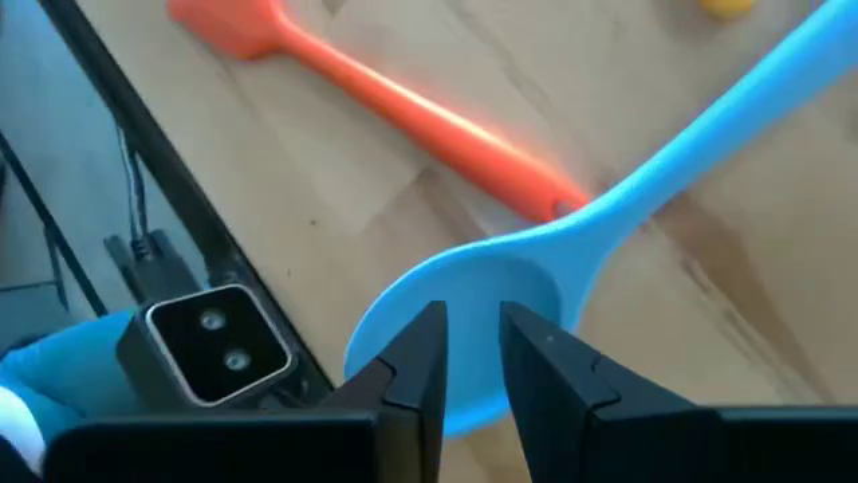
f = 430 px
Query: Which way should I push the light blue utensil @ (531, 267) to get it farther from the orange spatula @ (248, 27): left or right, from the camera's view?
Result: right
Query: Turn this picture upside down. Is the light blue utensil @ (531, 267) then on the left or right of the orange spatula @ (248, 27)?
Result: left
